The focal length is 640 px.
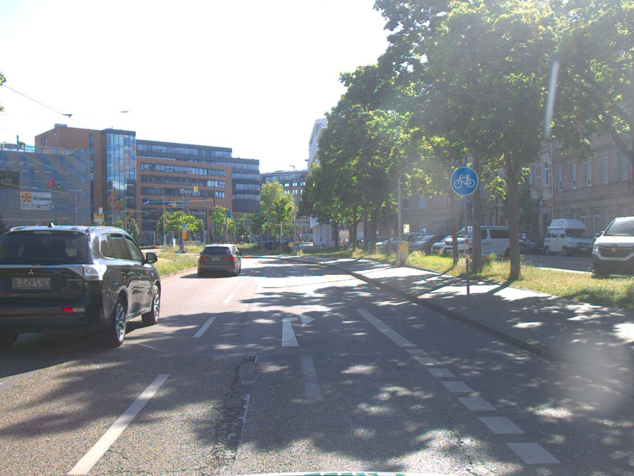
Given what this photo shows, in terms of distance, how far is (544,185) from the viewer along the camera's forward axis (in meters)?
55.3

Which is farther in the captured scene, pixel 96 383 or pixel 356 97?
pixel 356 97

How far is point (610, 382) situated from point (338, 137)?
125 ft

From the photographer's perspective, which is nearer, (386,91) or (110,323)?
(110,323)

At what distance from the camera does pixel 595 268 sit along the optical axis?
20.6 metres

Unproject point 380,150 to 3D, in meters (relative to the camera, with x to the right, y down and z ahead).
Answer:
(4.10, -5.44, 41.41)

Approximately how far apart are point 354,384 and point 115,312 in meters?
3.64

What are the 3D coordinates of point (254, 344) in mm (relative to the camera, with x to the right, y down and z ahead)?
(-953, 1544, 9759)

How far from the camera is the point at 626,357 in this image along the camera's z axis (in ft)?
26.9

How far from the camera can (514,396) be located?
21.3 feet

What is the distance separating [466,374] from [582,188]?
45729 millimetres

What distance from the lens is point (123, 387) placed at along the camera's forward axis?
6909mm

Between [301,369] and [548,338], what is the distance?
4.19 meters

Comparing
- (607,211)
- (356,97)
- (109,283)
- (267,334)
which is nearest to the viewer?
(109,283)

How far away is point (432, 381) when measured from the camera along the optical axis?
7.15 meters

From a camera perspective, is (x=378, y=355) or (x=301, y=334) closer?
(x=378, y=355)

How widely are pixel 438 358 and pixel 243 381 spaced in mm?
2801

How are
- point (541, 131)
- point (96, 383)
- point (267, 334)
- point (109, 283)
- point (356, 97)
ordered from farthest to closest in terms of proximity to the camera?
point (356, 97), point (541, 131), point (267, 334), point (109, 283), point (96, 383)

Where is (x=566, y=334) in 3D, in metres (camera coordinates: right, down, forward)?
(3.89, 1.44, 9.99)

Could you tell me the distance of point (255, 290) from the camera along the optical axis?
69.0 feet

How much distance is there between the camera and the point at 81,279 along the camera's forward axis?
25.5ft

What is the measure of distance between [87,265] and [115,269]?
104cm

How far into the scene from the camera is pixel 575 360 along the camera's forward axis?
8219 mm
